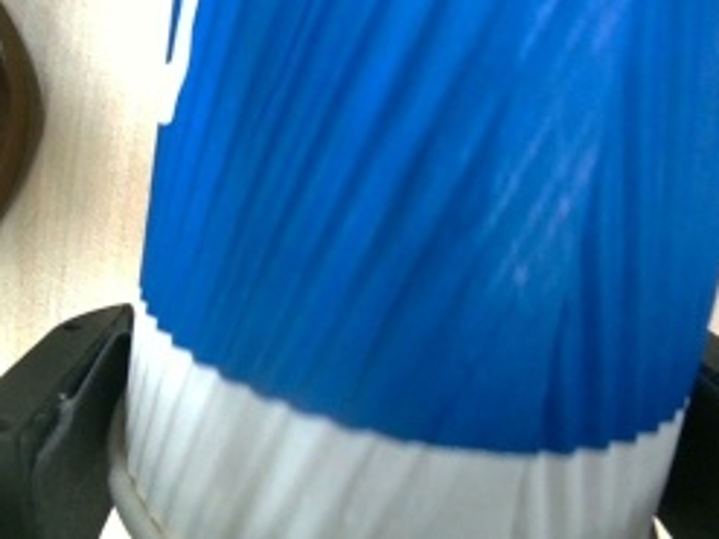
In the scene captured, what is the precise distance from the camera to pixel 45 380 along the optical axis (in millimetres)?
70

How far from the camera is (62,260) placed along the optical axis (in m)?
0.169

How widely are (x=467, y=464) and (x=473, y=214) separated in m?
0.020

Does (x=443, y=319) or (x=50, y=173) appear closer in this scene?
(x=443, y=319)

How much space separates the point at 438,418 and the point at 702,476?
0.124ft

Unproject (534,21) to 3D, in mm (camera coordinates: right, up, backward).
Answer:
(12, 17, -46)

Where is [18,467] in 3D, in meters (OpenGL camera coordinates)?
(-0.033, -0.019, -0.059)

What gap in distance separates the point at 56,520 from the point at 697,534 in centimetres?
7.0

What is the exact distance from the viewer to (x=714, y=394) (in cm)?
6.7

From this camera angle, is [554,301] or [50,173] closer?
[554,301]

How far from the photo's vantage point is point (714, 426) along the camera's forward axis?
0.067 m

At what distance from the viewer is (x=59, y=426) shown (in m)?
0.066

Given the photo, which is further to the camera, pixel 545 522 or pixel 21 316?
pixel 21 316

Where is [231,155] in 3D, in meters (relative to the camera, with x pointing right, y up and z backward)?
(-0.011, 0.010, -0.053)

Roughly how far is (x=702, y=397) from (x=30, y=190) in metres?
0.164

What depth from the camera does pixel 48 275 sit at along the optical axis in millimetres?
168

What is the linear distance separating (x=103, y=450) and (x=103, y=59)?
127 mm

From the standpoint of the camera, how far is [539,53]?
0.047 metres

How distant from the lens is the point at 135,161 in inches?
6.70

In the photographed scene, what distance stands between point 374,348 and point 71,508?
0.148ft

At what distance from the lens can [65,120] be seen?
0.553 ft
